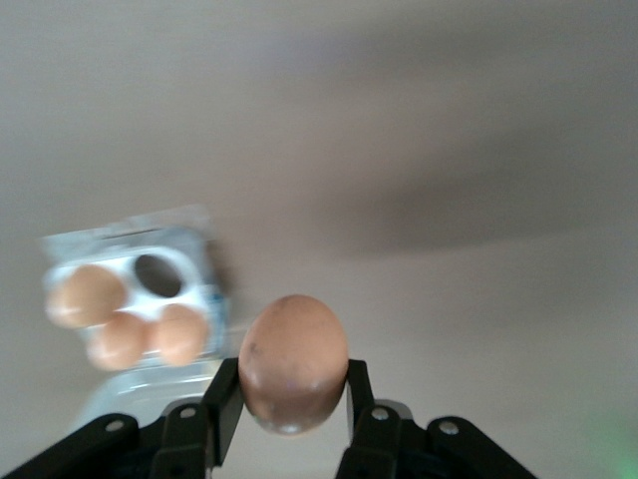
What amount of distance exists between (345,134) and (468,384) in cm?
26.5

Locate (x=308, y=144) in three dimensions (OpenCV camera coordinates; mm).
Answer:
(-8, -62, 247)

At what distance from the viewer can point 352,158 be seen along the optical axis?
25.1cm

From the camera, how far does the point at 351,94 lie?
23.0cm

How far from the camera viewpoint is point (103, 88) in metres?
0.234

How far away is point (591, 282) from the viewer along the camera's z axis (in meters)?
0.295

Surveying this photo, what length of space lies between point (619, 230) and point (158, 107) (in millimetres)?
323

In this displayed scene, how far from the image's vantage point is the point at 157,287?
285 mm

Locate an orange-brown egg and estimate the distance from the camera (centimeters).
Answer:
(293,358), 13.6 centimeters

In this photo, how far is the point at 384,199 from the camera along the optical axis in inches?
10.44

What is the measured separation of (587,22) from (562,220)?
12.3cm

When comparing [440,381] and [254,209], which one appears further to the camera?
[440,381]

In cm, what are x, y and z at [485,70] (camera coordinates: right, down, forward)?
(9.5, -9.8, 22.0)

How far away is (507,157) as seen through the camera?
0.246m

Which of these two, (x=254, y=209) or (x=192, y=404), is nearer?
(x=192, y=404)

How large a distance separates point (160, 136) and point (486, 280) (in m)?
0.257

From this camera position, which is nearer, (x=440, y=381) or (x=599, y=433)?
(x=440, y=381)

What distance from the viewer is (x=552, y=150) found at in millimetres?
243
